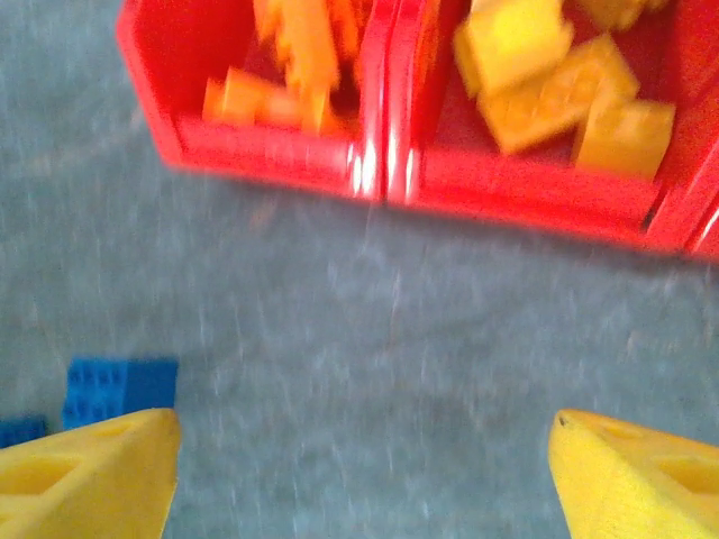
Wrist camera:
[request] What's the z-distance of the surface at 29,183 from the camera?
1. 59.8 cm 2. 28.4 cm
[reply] 2.
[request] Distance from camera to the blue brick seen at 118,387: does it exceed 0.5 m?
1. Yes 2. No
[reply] 2.
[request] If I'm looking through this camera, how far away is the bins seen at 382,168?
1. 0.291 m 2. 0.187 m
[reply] 2.
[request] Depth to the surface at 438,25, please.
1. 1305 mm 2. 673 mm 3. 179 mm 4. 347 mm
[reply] 3.
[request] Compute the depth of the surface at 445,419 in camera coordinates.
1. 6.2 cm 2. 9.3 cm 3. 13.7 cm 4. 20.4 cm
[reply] 4.
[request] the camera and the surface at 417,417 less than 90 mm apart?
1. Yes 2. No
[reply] 2.
